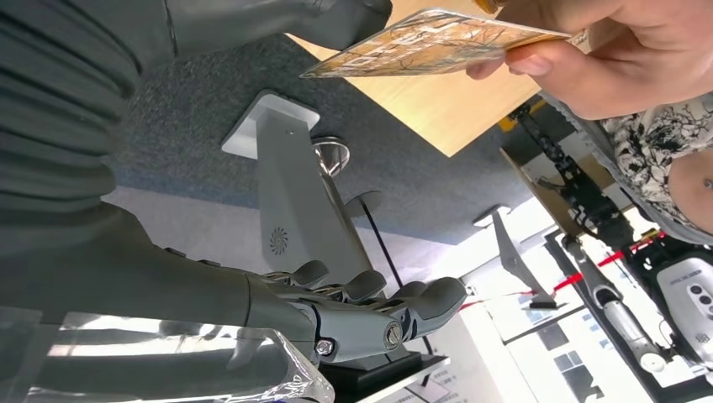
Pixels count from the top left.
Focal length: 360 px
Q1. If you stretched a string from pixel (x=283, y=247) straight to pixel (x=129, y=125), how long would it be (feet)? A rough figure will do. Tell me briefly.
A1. approx 2 ft

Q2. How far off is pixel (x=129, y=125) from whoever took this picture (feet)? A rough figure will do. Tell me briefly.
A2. It's 4 ft away.

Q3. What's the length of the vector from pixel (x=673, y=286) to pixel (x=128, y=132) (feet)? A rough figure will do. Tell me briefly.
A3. It's about 7 ft.

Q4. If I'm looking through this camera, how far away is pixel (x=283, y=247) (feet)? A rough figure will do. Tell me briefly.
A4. I'd estimate 4 ft.

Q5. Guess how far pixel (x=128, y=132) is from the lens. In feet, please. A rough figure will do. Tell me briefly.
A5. About 4 ft.

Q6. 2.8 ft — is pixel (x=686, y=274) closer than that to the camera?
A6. no

